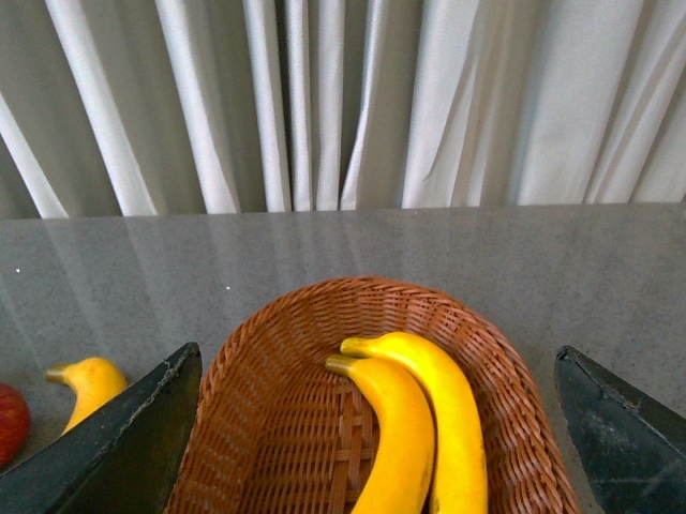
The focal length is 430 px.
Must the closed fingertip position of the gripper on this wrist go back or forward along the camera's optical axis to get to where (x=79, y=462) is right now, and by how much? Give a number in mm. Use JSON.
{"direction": "back", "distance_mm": 38}

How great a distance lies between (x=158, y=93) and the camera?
61.6 cm

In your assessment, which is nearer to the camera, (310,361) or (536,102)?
(310,361)

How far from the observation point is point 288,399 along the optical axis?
0.360 m

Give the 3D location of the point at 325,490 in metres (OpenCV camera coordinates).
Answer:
(-0.012, 0.159, 0.295)

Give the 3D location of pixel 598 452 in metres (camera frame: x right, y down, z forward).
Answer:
(0.051, 0.038, 0.085)

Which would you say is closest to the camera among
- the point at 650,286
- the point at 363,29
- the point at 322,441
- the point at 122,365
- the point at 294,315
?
the point at 322,441

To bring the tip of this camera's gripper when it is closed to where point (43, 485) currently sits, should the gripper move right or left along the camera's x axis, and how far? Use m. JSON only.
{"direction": "left", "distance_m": 0.049}

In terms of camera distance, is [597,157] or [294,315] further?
[597,157]

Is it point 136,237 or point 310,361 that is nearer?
point 310,361

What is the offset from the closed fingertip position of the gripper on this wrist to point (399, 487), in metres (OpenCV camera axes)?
(0.025, 0.110, 0.147)

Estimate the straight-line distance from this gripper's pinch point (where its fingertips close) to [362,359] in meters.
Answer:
0.277

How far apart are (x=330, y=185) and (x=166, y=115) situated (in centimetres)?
26.6

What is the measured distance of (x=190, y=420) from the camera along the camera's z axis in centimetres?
9.2

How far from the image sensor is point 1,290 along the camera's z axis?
522mm

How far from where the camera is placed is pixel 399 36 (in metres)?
0.550

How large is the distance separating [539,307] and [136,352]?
43.3 cm

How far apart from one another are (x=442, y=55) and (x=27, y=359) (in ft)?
1.897

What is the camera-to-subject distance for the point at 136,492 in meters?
0.074

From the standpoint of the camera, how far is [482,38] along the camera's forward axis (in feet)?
1.700

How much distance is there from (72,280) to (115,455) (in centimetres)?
56.5

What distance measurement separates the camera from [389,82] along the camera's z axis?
1.913 feet

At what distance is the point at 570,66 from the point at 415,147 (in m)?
0.221

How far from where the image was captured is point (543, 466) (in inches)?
10.12

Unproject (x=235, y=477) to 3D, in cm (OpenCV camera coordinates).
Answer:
(-7.6, 15.2, 29.9)

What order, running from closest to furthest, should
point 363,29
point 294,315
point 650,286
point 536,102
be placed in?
point 294,315, point 650,286, point 363,29, point 536,102
